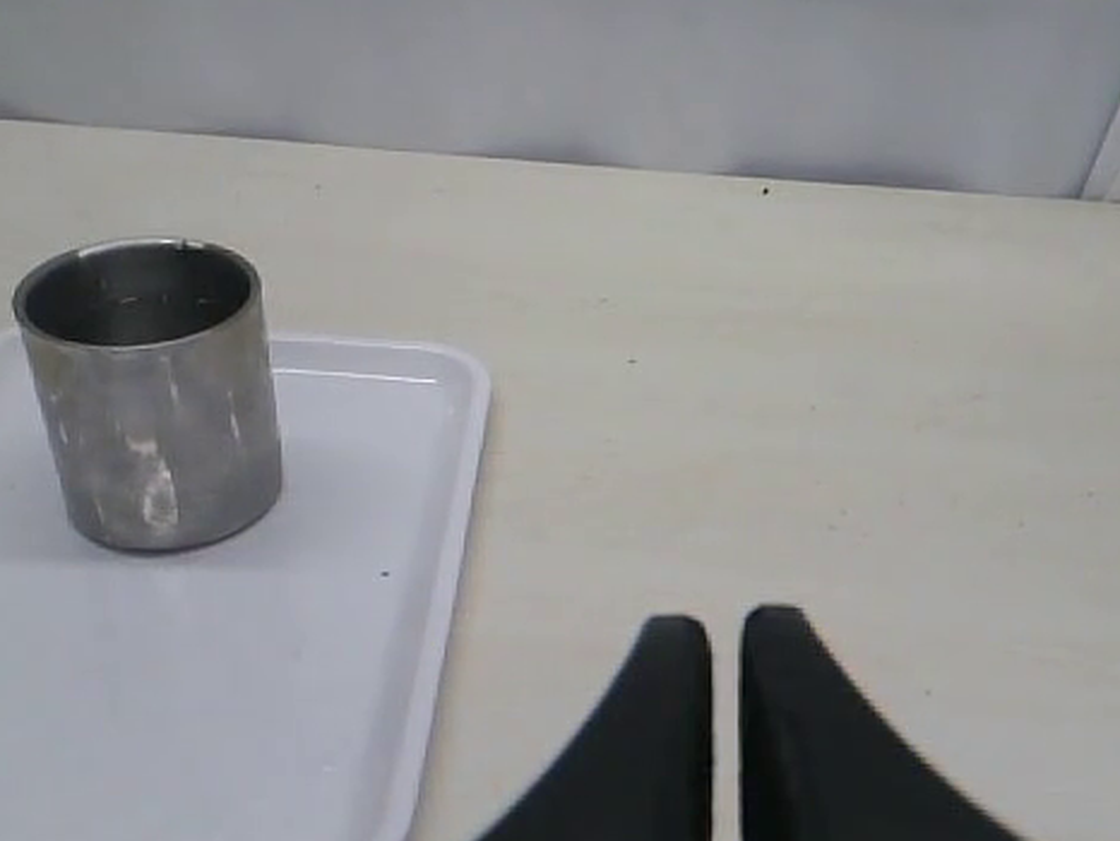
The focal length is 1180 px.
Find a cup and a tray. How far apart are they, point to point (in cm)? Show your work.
Cup: at (145, 395), depth ≈ 37.2 cm
Tray: at (150, 734), depth ≈ 34.0 cm
Offset in the image plane ≈ 9.8 cm
Depth offset = 37.2 − 34.0 = 3.2 cm
Straight-line distance = √(offset in the image plane² + depth offset²) = √(9.8² + 3.2²) = 10.3 cm
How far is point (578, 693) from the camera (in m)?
0.369
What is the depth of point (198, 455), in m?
0.393
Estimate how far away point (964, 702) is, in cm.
38.4
